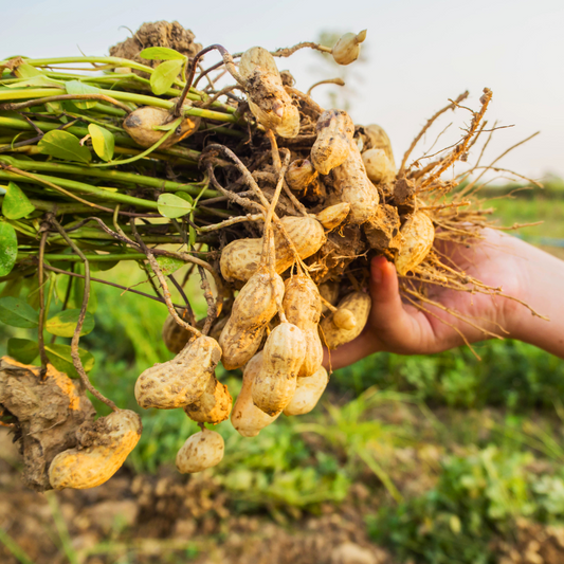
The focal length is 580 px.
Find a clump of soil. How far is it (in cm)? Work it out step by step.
Position in the image: (157, 39)
Endpoints: (110, 49), (195, 36)
Span in the image = √((195 - 110)² + (49 - 36)²) = 86 px
Real span ≈ 3.9 cm
Distance from the camera = focal length · real span / span in the image = 580 · 3.9 / 86 = 26.3 cm
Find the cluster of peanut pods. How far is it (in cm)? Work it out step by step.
Position in the image: (272, 283)
Endpoints: (91, 486), (364, 35)
Span in the image = √((364 - 91)² + (486 - 35)²) = 527 px
Real span ≈ 20.3 cm
Distance from the camera = focal length · real span / span in the image = 580 · 20.3 / 527 = 22.3 cm
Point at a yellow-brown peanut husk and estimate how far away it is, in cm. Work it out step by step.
Position in the image: (250, 317)
Endpoints: (228, 369), (270, 273)
Span in the image = √((270 - 228)² + (369 - 273)²) = 105 px
Real span ≈ 3.8 cm
Distance from the camera = focal length · real span / span in the image = 580 · 3.8 / 105 = 21.0 cm
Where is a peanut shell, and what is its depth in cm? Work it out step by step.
Position in the image: (96, 452)
Endpoints: (54, 488), (139, 417)
Span in the image = √((139 - 54)² + (488 - 417)²) = 111 px
Real span ≈ 4.2 cm
Distance from the camera = focal length · real span / span in the image = 580 · 4.2 / 111 = 21.9 cm
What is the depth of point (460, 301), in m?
0.354
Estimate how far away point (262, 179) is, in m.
0.243
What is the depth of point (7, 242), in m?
0.225
